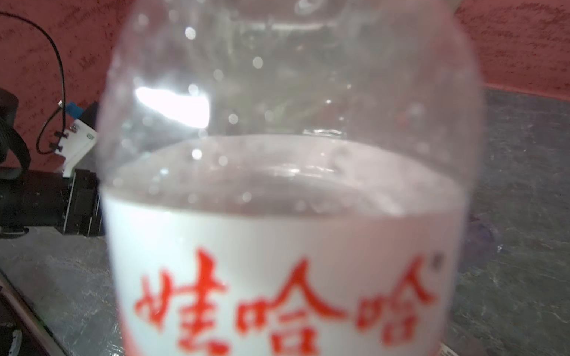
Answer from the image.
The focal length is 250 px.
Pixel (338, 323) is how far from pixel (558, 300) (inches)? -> Roughly 15.8 inches.
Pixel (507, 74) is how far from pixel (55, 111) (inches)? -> Roughly 37.2 inches.
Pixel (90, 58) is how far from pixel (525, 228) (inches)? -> Roughly 35.1 inches.
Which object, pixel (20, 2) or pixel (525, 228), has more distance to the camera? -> Pixel (20, 2), by depth.
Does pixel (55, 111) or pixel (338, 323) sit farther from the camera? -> Farther: pixel (55, 111)
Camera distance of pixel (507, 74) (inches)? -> Maybe 20.0 inches.
